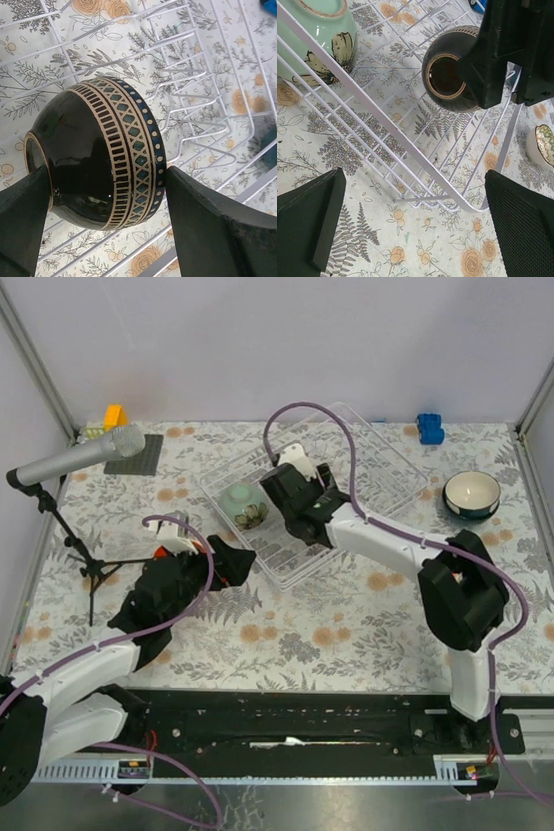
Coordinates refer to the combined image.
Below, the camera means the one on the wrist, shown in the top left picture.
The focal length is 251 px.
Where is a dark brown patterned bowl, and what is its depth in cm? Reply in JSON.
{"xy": [104, 156], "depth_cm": 12.6}
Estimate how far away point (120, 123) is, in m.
0.131
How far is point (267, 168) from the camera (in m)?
0.390
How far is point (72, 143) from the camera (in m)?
0.133
